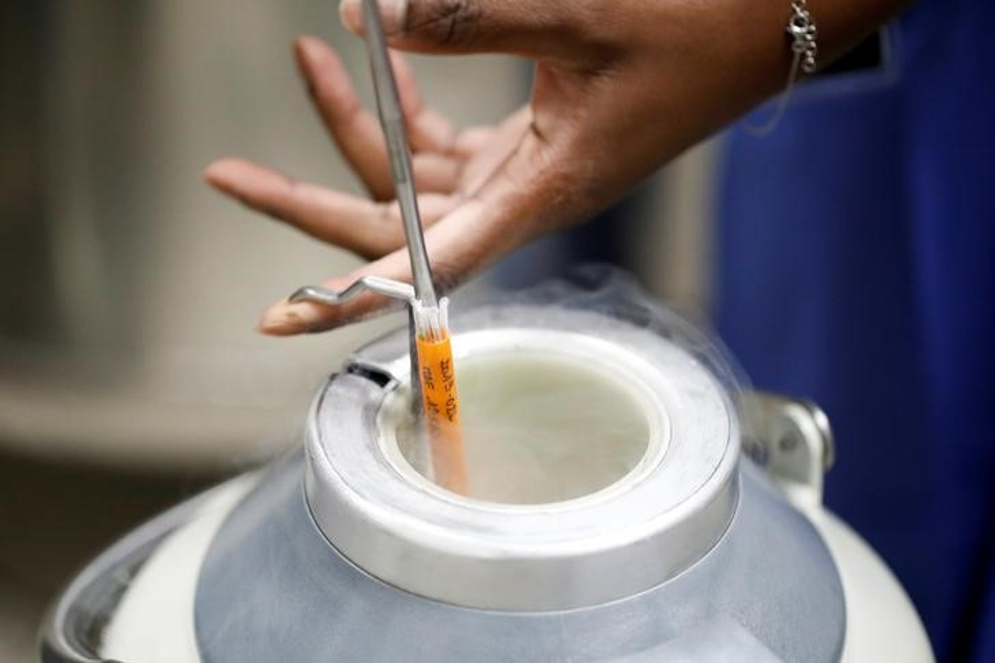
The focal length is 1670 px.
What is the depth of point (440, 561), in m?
0.502
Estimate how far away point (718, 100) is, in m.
0.628
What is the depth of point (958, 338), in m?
0.826
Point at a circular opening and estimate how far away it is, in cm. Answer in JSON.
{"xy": [539, 427], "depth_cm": 57.2}
